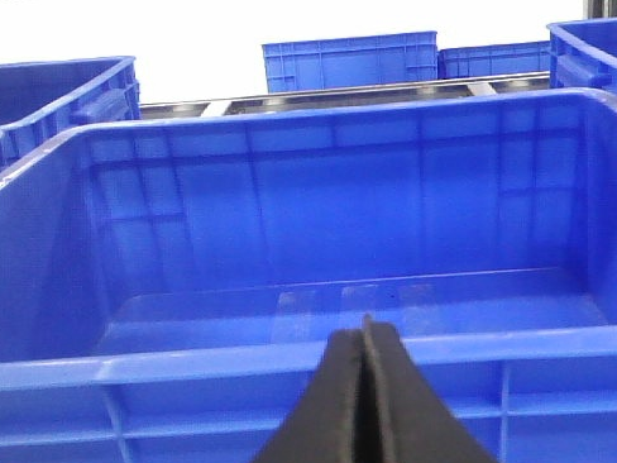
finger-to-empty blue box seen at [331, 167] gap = 0.404 m.
